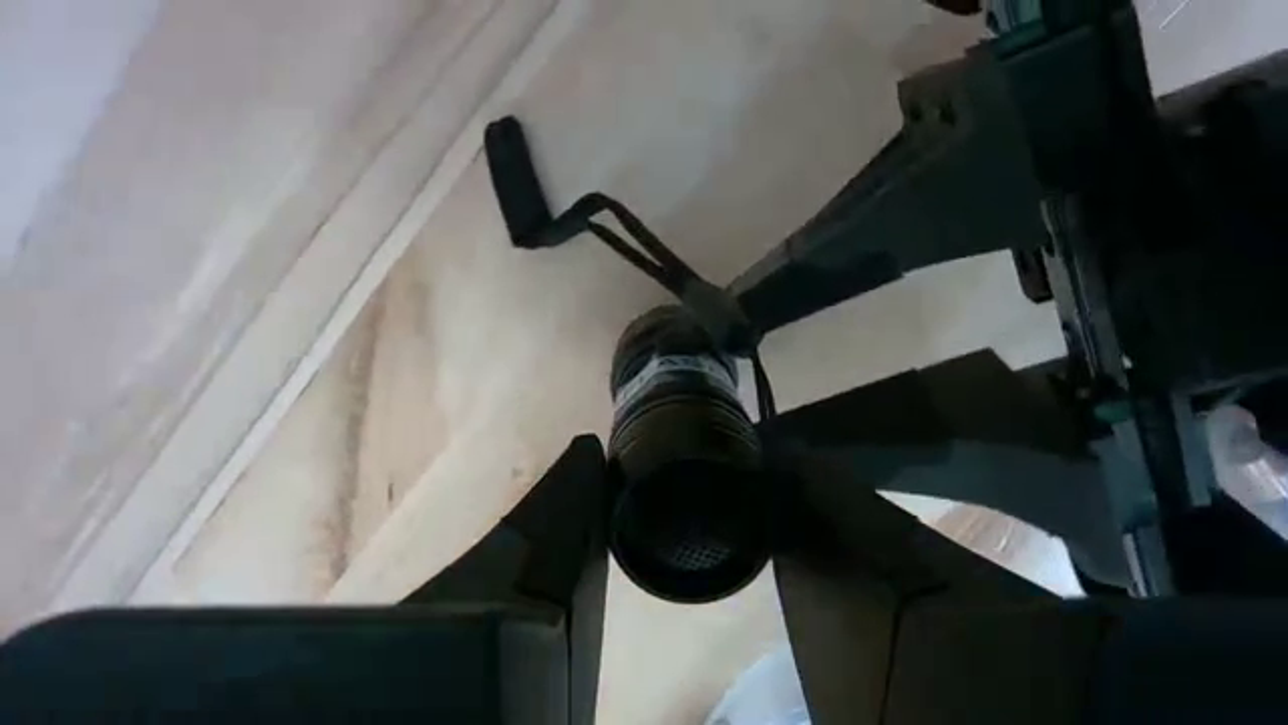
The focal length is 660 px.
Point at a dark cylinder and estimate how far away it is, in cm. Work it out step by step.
Pixel: (687, 530)
Edge pixels: (610, 455), (759, 452)
Span in the image = sqrt((759 - 610)^2 + (455 - 452)^2) = 149 px
Actual span: about 2.2 cm
Depth = focal length * actual span / span in the image = 660 * 2.2 / 149 = 9.7 cm
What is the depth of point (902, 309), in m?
0.200
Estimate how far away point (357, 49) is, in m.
0.181
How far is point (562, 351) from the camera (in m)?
0.200
